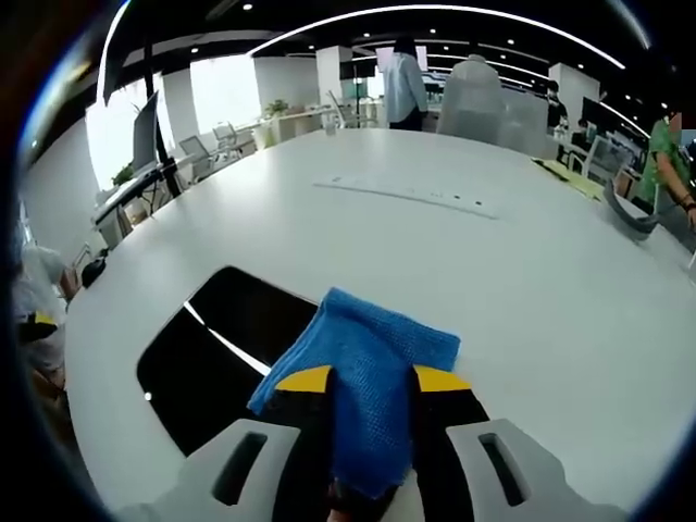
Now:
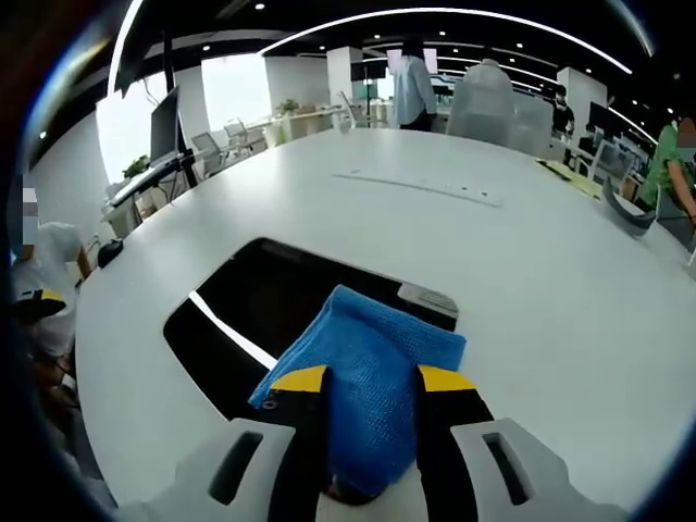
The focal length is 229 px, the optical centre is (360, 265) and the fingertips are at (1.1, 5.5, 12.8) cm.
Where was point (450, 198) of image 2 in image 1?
[442, 209]
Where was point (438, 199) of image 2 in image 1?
[429, 210]
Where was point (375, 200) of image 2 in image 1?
[361, 214]
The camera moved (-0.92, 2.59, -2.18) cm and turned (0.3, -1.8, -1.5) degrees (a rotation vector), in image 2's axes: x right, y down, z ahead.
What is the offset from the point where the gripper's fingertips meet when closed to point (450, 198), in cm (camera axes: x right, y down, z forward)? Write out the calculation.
In image 1: (442, 209)
Lens distortion: too large to triangulate
Depth ≈ 31.1 cm
Right of the camera ≈ 13.3 cm
Down from the camera ≈ -10.0 cm
Offset = (right, down, depth) - fingertips = (13.3, -10.0, 31.1) - (1.1, 5.5, 12.8) = (12.2, -15.5, 18.3) cm
Is that point where the fingertips would close? no
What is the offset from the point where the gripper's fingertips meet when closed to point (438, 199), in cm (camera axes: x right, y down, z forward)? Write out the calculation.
In image 1: (429, 210)
Lens distortion: too large to triangulate
Depth ≈ 30.9 cm
Right of the camera ≈ 11.3 cm
Down from the camera ≈ -9.6 cm
Offset = (right, down, depth) - fingertips = (11.3, -9.6, 30.9) - (1.1, 5.5, 12.8) = (10.2, -15.1, 18.1) cm
Is that point where the fingertips would close? no
